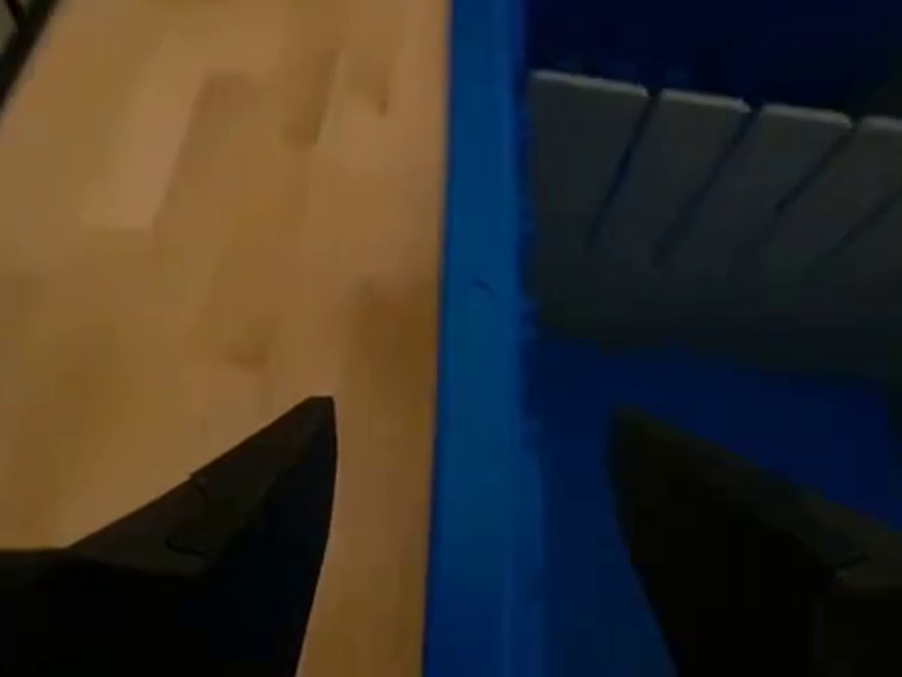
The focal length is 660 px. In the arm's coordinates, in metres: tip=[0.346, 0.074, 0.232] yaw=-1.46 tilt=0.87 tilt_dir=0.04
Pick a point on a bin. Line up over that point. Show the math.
Bin: pixel (747, 252)
Spot straight below the gripper: (447, 482)
Gap right in the picture: about 0.139 m
Gap up in the picture: about 0.119 m
Picture right, in the arm's axes = (cos(yaw), sin(yaw)) = (cos(-1.46), sin(-1.46)) = (0.111, -0.994)
Picture up, in the arm's axes = (-sin(yaw), cos(yaw)) = (0.994, 0.111)
Move = gap right * picture right + gap up * picture up = 0.139 * (0.111, -0.994) + 0.119 * (0.994, 0.111) = (0.134, -0.125) m
Target = tip + move = (0.346, 0.074) + (0.134, -0.125) = (0.480, -0.051) m
Distance to move = sqrt(0.134^2 + (-0.125)^2) = 0.183 m
Lined up before moving (within 0.02 m)? 0.183 >= 0.02, so no
